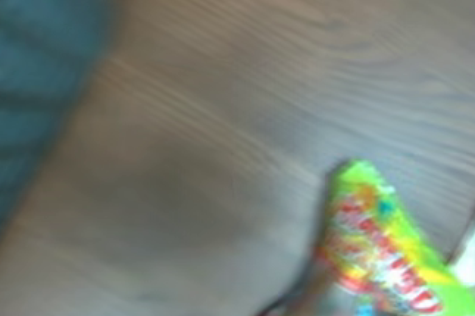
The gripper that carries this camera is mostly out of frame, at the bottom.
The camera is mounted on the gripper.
Input: Compared with the jaws, is the packet near (380, 281) on the left or the right?
Output: right
Input: From the tips of the fingers, how far forward along the approach axis is the packet near (380, 281) in mm? Roughly is fine. Just the number.
Output: 201
